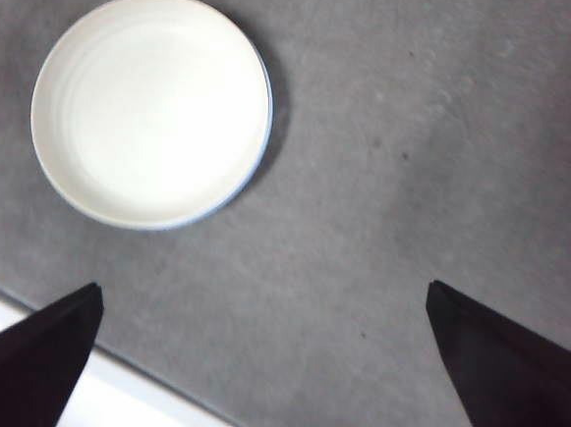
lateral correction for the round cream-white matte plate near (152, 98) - left 3.9 inches
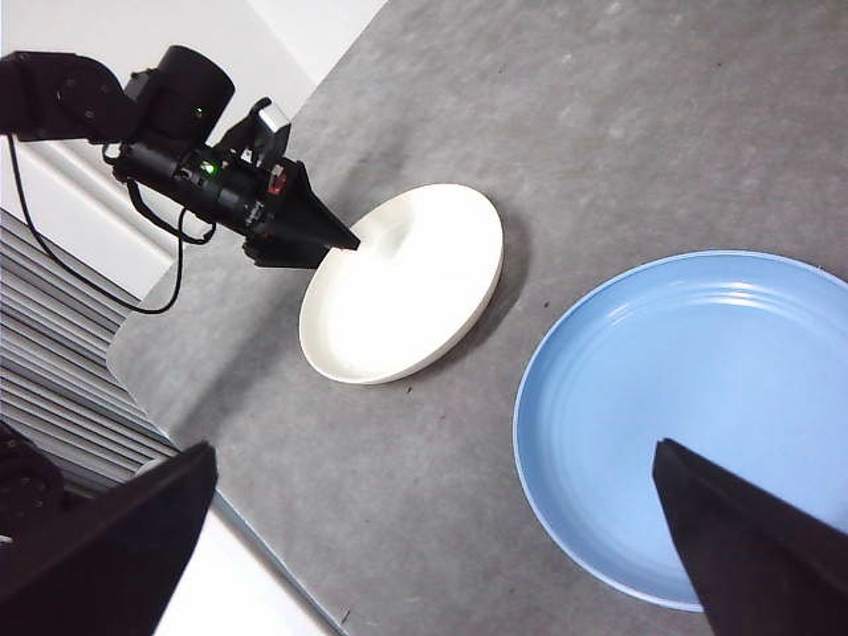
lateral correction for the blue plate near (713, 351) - right 6.2 inches
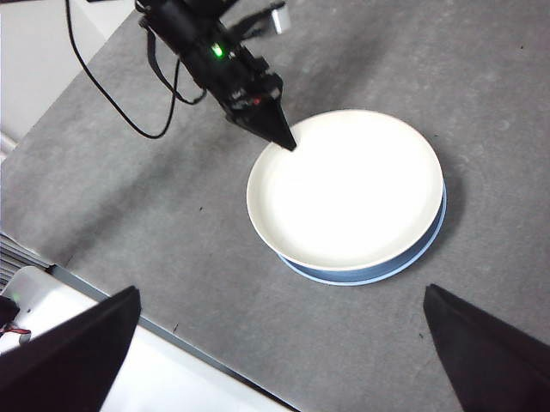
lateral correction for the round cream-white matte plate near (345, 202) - right 2.8 inches
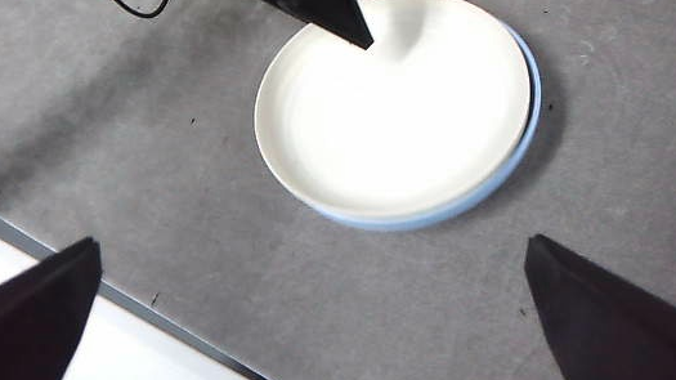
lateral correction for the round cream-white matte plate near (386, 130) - right 2.2 inches
